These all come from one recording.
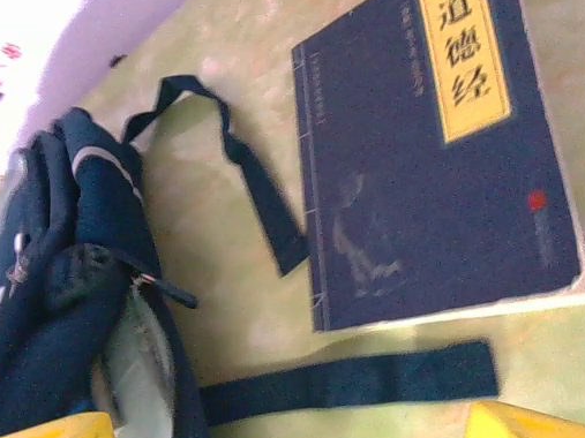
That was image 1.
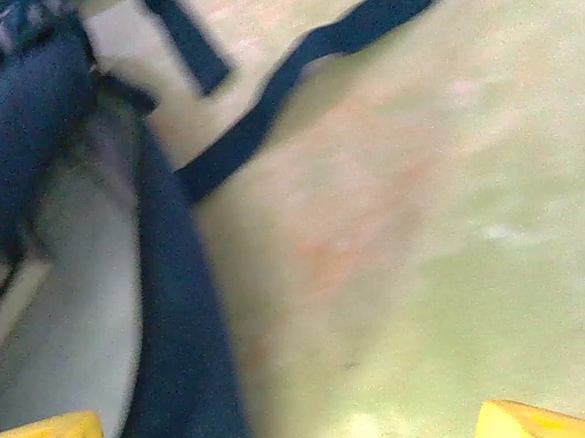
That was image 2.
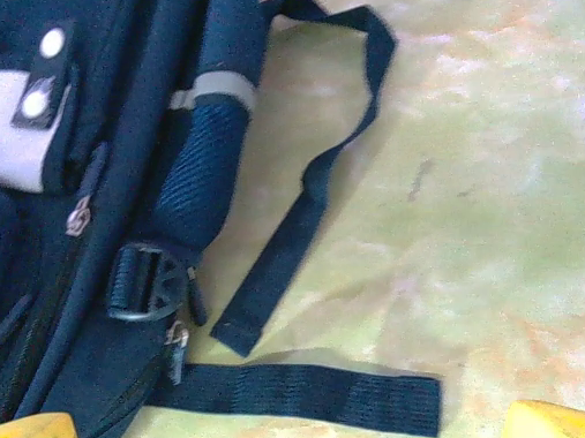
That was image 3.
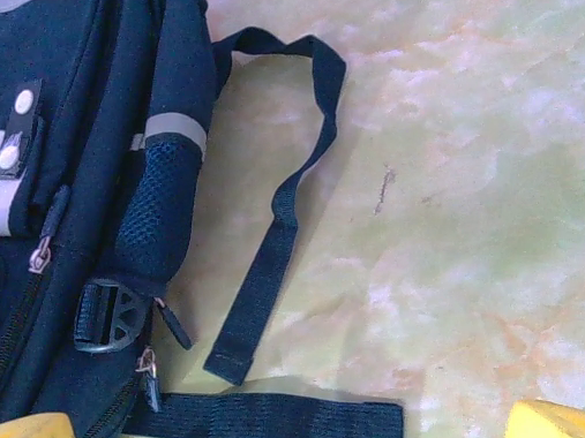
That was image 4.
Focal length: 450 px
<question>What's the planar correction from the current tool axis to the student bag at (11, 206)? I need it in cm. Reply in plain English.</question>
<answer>13.5 cm left and 0.0 cm up, then it's aligned.</answer>
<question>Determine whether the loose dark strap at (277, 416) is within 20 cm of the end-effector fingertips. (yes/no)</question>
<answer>Yes</answer>
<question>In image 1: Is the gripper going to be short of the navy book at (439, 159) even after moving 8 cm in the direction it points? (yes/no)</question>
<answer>Yes</answer>
